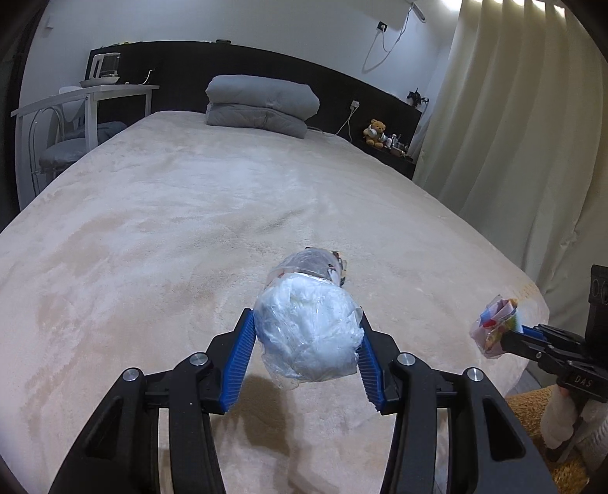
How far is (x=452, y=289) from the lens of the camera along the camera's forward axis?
382 mm

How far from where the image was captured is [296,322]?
0.319ft

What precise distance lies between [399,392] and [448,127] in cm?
219.2

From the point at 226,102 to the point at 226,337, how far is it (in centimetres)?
143.9

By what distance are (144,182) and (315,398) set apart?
480 millimetres

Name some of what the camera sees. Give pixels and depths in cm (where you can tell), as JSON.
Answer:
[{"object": "beige bed", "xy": [148, 229], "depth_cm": 28.5}, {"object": "folded grey quilt", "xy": [260, 103], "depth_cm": 119.9}, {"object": "clear plastic cup", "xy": [309, 264]}]

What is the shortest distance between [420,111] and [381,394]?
270.1cm

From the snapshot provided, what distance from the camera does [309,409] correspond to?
0.566 ft

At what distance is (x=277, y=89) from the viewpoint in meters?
1.21

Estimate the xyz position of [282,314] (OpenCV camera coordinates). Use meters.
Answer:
(-0.009, 0.029, 0.101)

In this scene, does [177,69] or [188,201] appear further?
[177,69]

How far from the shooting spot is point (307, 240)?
376 mm

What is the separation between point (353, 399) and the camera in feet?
0.62

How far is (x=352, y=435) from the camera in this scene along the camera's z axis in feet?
0.54

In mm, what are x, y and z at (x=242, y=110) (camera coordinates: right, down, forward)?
(-350, -789, 1193)

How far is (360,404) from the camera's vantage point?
186 millimetres

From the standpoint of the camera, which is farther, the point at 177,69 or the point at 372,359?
the point at 177,69

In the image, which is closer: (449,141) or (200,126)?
(200,126)
